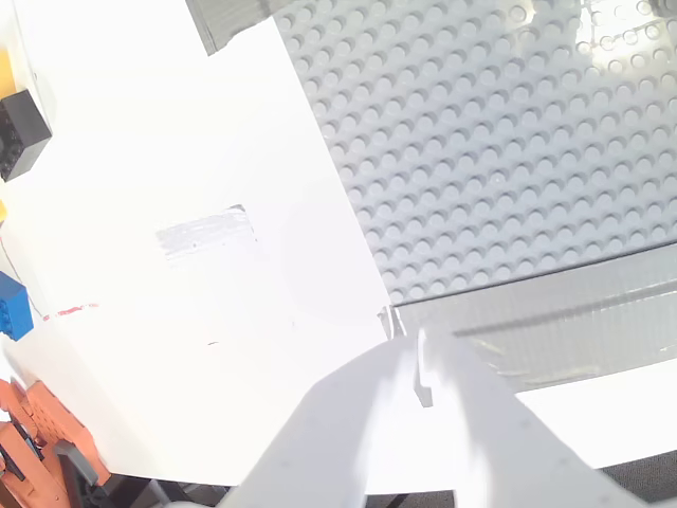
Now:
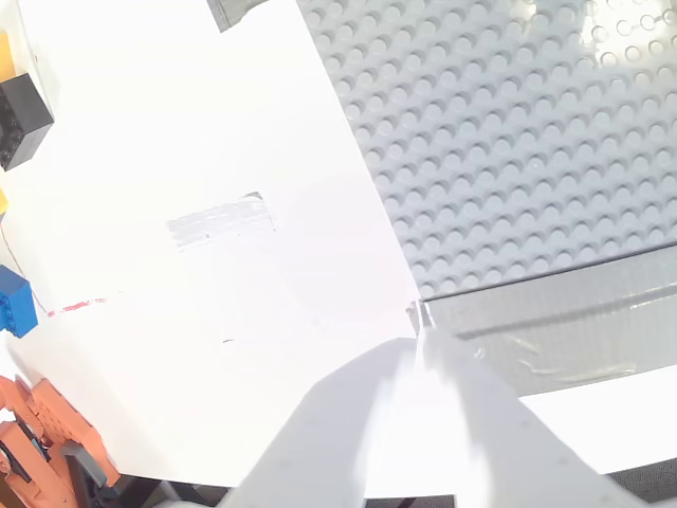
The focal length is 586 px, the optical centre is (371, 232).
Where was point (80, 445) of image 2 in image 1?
[73, 444]
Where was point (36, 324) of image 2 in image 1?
[32, 327]
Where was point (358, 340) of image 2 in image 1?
[334, 343]
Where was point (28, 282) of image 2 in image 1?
[24, 287]
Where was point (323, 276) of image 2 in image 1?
[302, 283]
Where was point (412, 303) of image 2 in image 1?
[383, 308]
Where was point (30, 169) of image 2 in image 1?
[28, 180]
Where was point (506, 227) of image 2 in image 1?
[471, 237]
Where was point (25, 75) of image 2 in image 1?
[25, 91]
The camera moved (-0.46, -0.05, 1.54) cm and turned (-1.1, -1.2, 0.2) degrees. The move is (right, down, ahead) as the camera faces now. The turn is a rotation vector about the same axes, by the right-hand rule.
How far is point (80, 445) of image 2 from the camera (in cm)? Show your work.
Same point in image 1: (73, 444)
Lens distortion: too large to triangulate
Depth ≈ 31.3 cm
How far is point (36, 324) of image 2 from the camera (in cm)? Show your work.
Same point in image 1: (32, 327)
Lens distortion: too large to triangulate
Depth ≈ 29.1 cm
